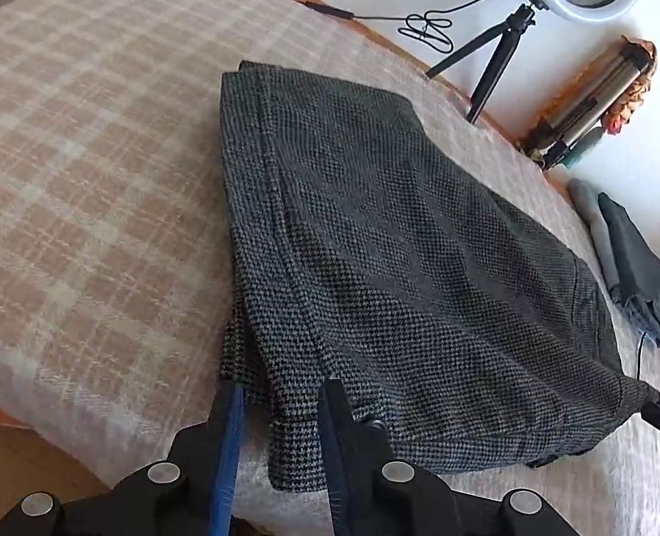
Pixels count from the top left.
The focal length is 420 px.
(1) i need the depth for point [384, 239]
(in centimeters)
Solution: 24.0 centimeters
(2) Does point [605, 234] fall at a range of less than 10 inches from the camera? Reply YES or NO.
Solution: NO
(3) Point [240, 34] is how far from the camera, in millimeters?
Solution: 350 millimeters
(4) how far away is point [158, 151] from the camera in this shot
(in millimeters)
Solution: 220 millimeters
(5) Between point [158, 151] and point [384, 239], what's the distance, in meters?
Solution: 0.139 meters
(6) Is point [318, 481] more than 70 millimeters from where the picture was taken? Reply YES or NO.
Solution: YES
